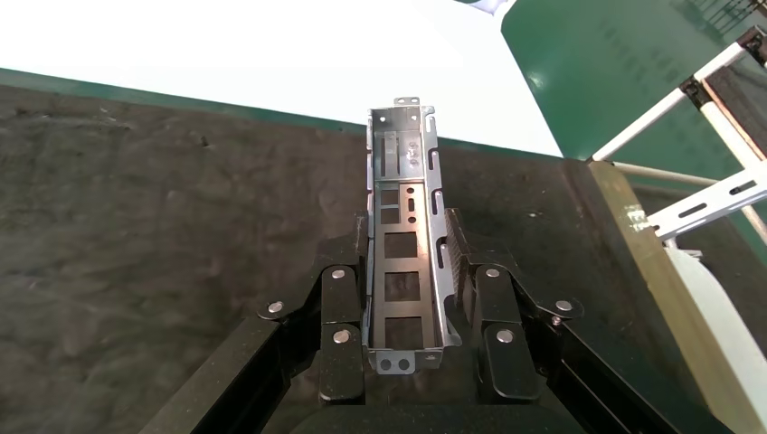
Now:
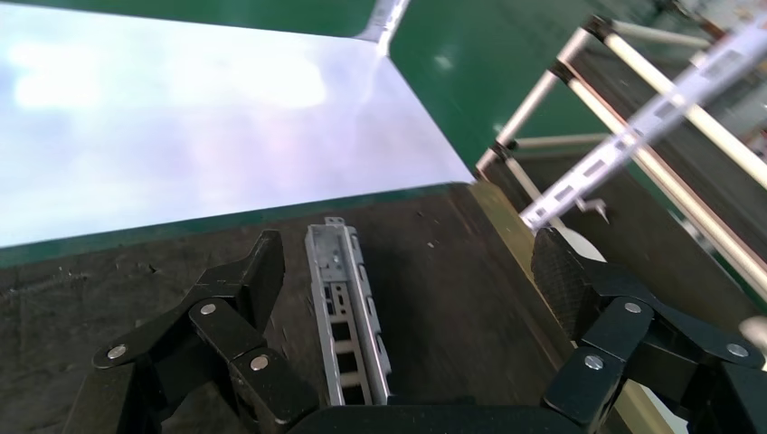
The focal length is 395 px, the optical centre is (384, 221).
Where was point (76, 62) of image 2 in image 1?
out of view
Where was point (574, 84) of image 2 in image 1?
[708, 108]
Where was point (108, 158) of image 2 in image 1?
[193, 47]
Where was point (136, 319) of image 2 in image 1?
[170, 189]
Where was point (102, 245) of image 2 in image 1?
[157, 101]
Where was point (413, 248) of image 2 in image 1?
[512, 212]
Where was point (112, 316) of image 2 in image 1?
[144, 178]
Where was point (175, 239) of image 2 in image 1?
[240, 119]
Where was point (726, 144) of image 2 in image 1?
out of view
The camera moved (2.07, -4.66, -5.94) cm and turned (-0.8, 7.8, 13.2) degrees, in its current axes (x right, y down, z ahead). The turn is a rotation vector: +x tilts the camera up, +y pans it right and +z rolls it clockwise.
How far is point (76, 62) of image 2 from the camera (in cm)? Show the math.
Match in image 1: out of view, so can't triangulate
Estimated depth ~ 39.8 cm
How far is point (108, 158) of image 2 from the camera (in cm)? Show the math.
Match in image 1: (193, 47)
Lens distortion: small
Without the rotation = (193, 47) rotated by (0.8, -7.8, -13.2) degrees = (80, 84)
Shift in y = 84 - 158 = -74 px
Pixels from centre = 84 - 221 = -137 px
Depth = (focal length * move down - pixels from centre * move ahead) / shift = (395 * (-4.66) - (-137) * (-5.94)) / (-74) = (-1840.7 - 813.78) / (-74) = -2654.48 / (-74) = 35.9 cm
